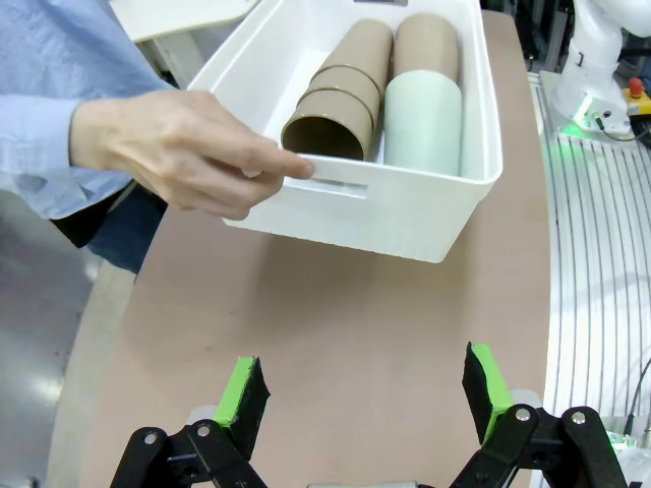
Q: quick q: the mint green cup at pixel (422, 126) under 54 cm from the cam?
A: Yes.
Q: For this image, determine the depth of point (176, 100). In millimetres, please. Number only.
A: 211
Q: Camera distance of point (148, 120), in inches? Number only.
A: 8.2
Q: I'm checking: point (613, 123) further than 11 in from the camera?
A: Yes.
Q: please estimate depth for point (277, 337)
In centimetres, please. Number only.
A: 46.3
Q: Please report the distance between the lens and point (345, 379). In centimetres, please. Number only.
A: 42.5
